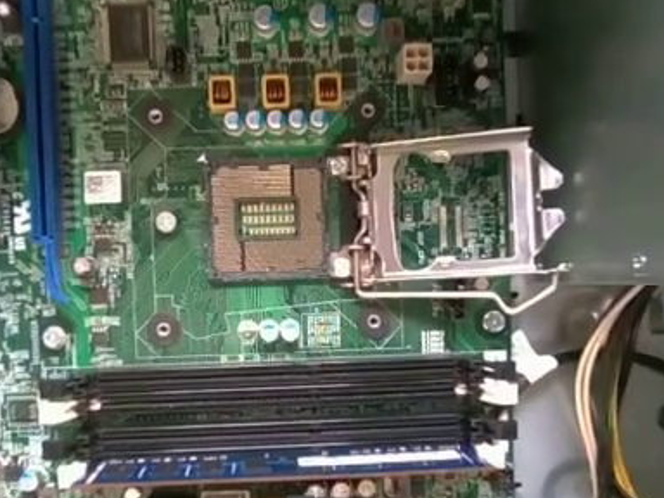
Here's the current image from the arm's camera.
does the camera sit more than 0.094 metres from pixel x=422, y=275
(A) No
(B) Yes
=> (B)
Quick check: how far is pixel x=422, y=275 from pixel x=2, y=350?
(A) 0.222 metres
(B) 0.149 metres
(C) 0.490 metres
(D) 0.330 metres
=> (B)
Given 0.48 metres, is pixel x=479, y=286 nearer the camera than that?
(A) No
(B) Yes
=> (B)
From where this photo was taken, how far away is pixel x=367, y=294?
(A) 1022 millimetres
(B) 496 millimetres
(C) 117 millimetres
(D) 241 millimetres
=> (D)
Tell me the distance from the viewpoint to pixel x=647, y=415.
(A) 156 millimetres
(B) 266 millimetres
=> (B)
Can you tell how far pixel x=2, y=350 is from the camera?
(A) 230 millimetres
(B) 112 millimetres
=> (A)
